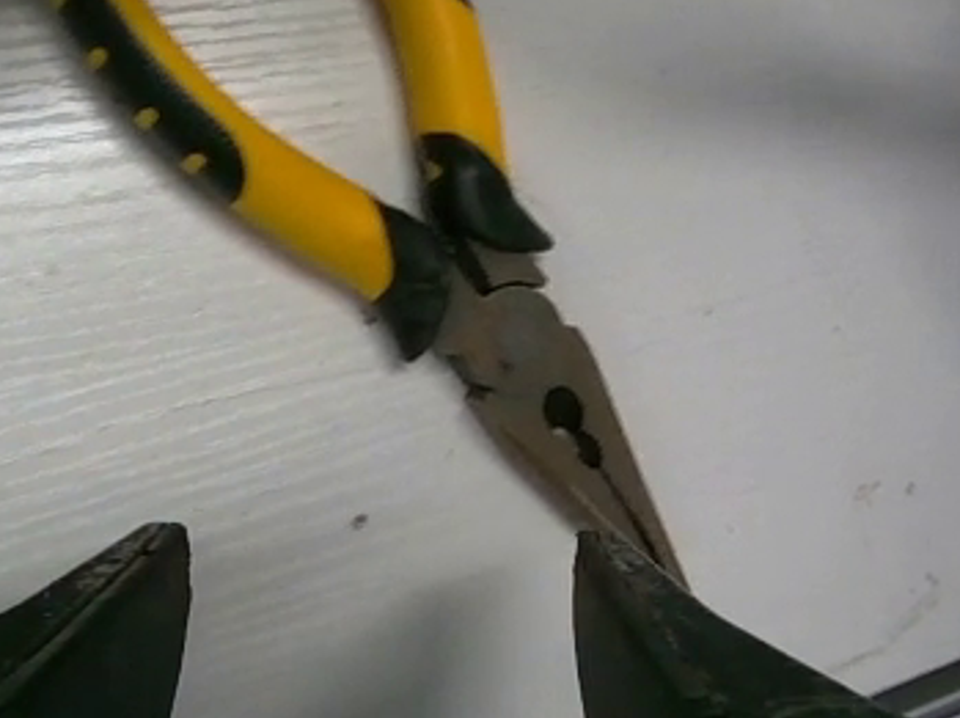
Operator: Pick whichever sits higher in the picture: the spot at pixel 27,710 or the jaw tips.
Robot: the jaw tips
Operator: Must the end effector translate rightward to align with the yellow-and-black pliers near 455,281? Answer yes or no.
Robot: yes
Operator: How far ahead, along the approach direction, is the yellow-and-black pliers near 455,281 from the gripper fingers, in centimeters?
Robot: approx. 4.9 cm
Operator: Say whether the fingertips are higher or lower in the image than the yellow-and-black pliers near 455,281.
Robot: lower
